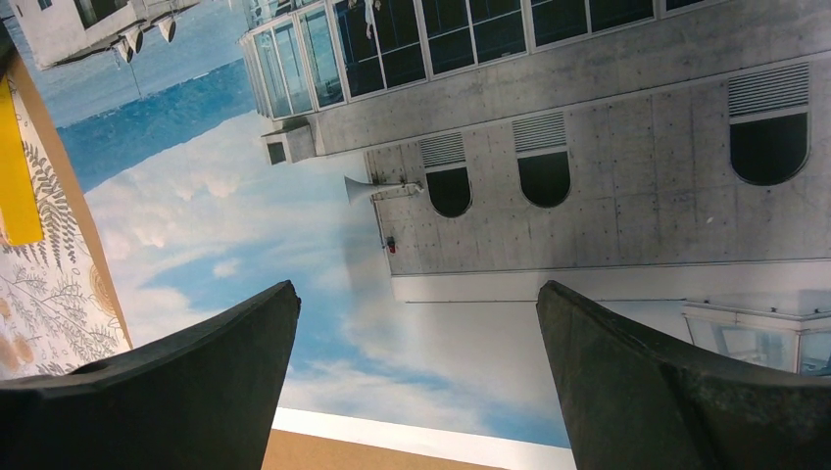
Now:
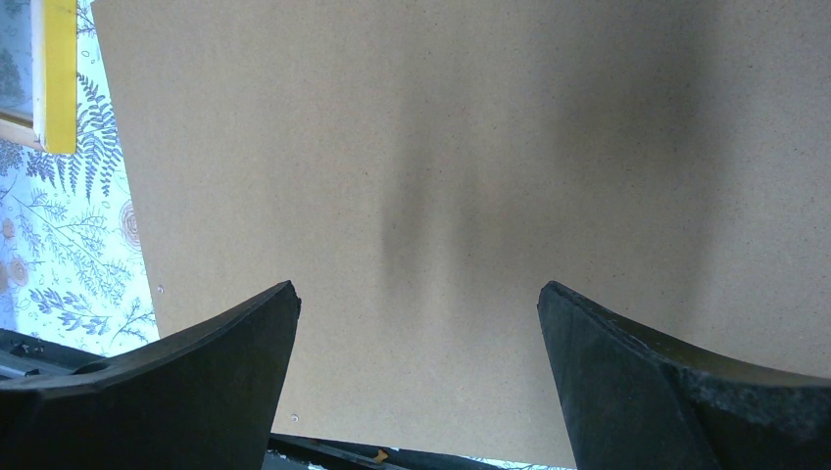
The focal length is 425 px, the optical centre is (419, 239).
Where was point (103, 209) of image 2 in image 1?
[74, 276]
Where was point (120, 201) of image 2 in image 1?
[86, 265]
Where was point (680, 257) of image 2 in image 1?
[718, 239]
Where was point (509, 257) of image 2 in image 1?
[490, 270]
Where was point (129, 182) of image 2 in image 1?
[87, 244]
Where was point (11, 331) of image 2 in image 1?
hidden
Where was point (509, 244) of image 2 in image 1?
[487, 254]
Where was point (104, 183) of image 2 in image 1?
[69, 249]
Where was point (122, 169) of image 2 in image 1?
[79, 233]
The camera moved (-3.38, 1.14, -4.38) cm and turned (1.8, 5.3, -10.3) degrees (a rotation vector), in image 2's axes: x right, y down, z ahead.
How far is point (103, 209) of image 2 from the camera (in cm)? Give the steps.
In image 1: (74, 276)
Lens distortion: small
With the camera's turn undone = (74, 276) rotated by (-1.8, -5.3, 10.3) degrees = (1, 222)
Disparity in x = 1 - 103 = -102 px
Pixels from centre = 1 - 419 = -418 px
Depth = (focal length × move right - pixels from centre × move ahead) / disparity = (425 × (-3.38) - (-418) × (-4.38)) / (-102) = (-1436.5 - 1830.84) / (-102) = -3267.34 / (-102) = 32.0 cm
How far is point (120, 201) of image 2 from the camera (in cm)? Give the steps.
In image 1: (86, 265)
Lens distortion: small
With the camera's turn undone = (86, 265) rotated by (-1.8, -5.3, 10.3) degrees = (17, 212)
Disparity in x = 17 - 120 = -103 px
Pixels from centre = 17 - 419 = -402 px
Depth = (focal length × move right - pixels from centre × move ahead) / disparity = (425 × (-3.38) - (-402) × (-4.38)) / (-103) = (-1436.5 - 1760.76) / (-103) = -3197.26 / (-103) = 31.0 cm
